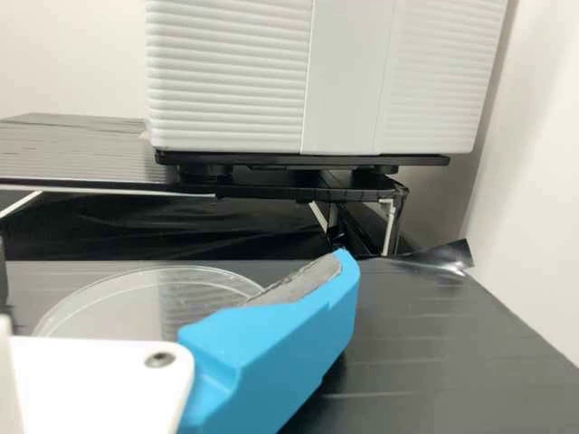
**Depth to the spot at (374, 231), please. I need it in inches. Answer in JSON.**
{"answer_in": 20.9}

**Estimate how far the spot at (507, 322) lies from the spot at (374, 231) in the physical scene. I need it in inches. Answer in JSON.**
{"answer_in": 13.6}

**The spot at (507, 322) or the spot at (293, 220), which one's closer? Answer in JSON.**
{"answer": "spot at (507, 322)"}

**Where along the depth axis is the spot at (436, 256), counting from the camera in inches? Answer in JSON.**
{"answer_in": 9.6}

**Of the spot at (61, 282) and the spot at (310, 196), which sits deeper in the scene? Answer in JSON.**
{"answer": "spot at (310, 196)"}

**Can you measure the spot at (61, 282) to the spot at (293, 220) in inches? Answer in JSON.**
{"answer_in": 26.3}

